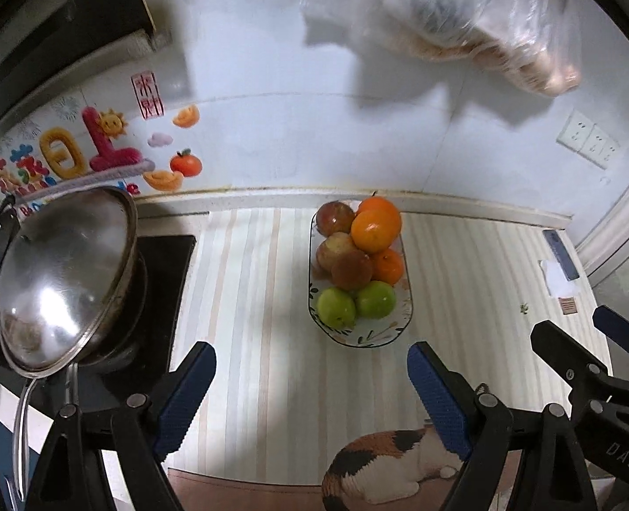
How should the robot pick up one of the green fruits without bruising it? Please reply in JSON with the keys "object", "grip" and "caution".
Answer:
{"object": "green fruit", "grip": "close the jaws gently around its sides", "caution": "avoid squeezing hard or knocking the other fruit off the plate"}
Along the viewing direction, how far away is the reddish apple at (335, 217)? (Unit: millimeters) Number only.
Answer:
432
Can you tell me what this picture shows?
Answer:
A two-armed gripper setup faces a kitchen counter with a striped covering, where a plate of mixed fruit sits to the right of a stove holding a lidded pan.
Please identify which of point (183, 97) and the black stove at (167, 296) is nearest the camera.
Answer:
point (183, 97)
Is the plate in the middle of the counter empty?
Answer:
No, it has several pieces of fruit on it.
